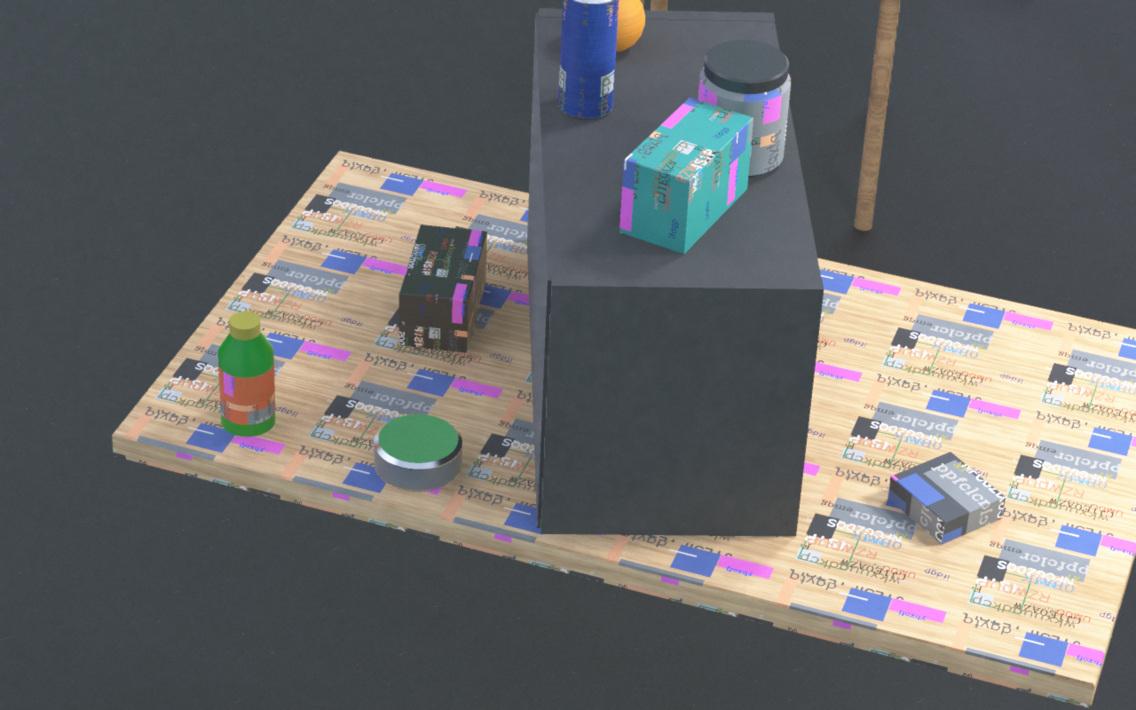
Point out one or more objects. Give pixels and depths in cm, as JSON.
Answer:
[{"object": "bottle", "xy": [247, 378], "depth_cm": 273.8}]

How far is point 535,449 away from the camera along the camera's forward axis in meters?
2.747

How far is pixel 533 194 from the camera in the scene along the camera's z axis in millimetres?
2885

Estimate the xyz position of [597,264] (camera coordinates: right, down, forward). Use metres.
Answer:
(0.027, -0.081, 2.540)

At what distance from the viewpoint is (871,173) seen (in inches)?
171.72

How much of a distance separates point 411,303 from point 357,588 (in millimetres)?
897

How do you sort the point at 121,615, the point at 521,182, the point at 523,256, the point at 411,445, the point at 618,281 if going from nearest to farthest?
the point at 618,281 → the point at 411,445 → the point at 523,256 → the point at 121,615 → the point at 521,182

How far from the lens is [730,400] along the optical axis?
102.01 inches

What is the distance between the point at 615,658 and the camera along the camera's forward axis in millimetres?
3602

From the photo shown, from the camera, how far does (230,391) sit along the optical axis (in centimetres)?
275.2

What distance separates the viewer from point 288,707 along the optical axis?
3507mm

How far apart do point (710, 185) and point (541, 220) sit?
0.188 meters

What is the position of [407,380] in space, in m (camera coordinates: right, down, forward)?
(-0.162, 0.026, 2.865)

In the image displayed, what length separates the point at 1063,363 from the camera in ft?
9.622

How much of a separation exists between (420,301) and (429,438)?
0.198m

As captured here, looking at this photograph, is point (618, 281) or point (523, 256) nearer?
point (618, 281)

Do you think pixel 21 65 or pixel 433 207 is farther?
pixel 21 65

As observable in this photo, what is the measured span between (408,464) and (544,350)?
0.714 feet
